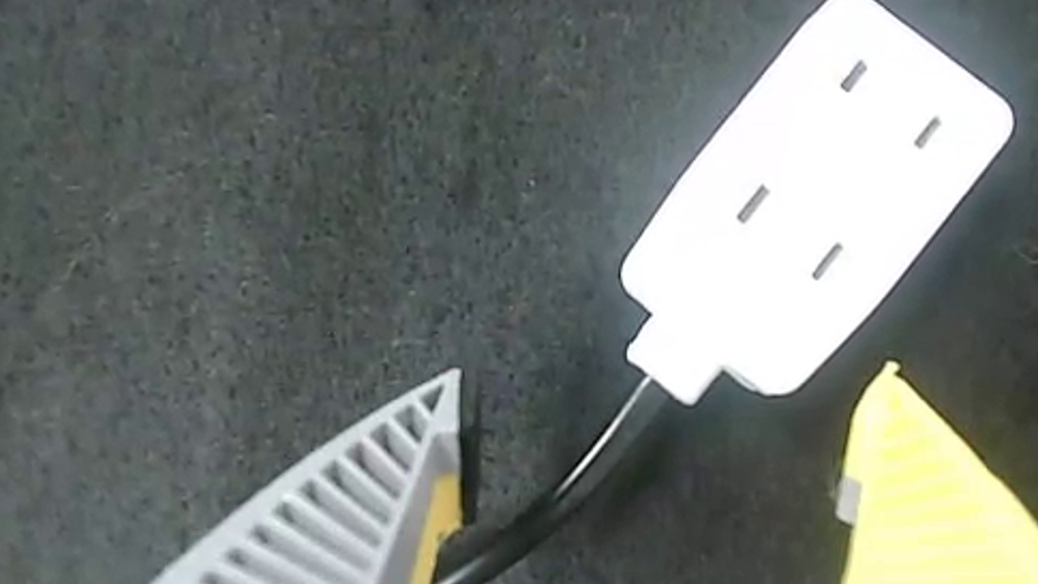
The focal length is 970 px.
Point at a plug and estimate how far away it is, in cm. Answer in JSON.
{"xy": [863, 135], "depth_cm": 12.6}
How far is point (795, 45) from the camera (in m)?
0.129
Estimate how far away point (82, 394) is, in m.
0.154
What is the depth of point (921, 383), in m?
0.143
